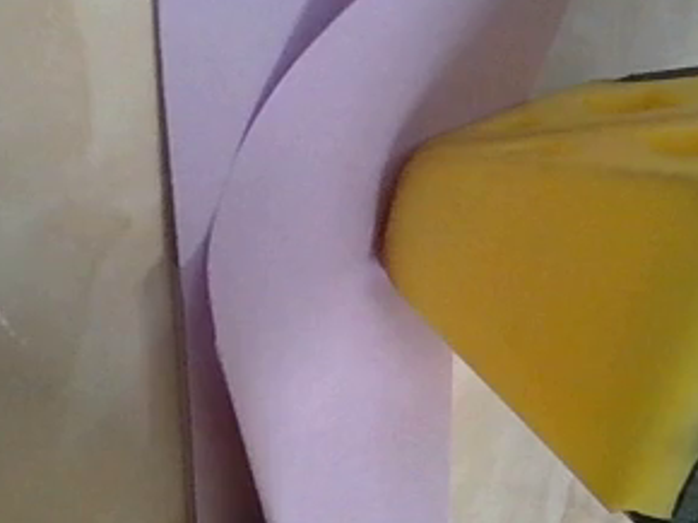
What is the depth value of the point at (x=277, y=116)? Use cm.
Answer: 8.6 cm from the camera.
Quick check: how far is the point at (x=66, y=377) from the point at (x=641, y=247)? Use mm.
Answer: I get 50 mm.
